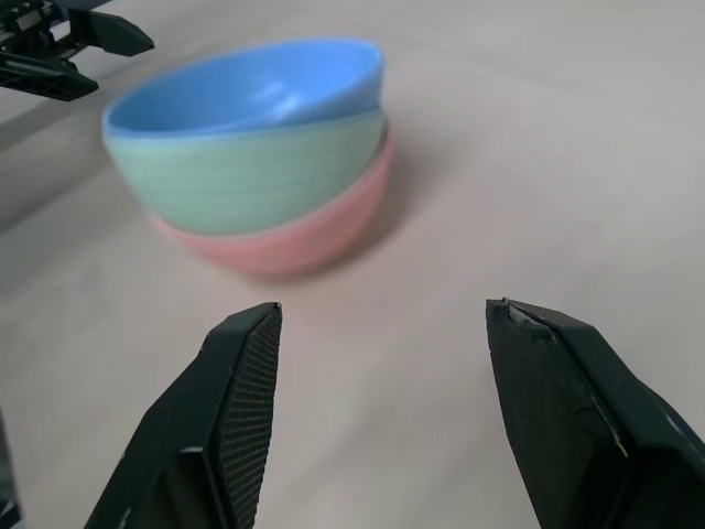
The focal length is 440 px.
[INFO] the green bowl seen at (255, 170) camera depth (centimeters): 17.1
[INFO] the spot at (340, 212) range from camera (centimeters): 19.6
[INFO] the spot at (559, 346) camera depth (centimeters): 7.0
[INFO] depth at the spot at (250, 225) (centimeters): 18.8
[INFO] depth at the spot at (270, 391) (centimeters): 9.0
